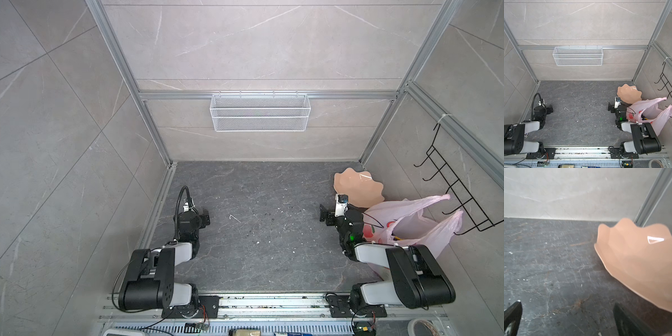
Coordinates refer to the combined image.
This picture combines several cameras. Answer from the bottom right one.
Could you estimate how far the peach scalloped plate at (x=650, y=269) is from the camera? Roughly is fine.
28cm
Does the gap between the lens and the point at (x=556, y=224) exceed 20cm? Write 1 for yes and 0 for no.
1
Between the point at (x=628, y=259) and the point at (x=588, y=277), what's closest to the camera?
The point at (x=588, y=277)
Which would the camera see as farther away: the point at (x=630, y=198) or the point at (x=626, y=222)?
The point at (x=630, y=198)
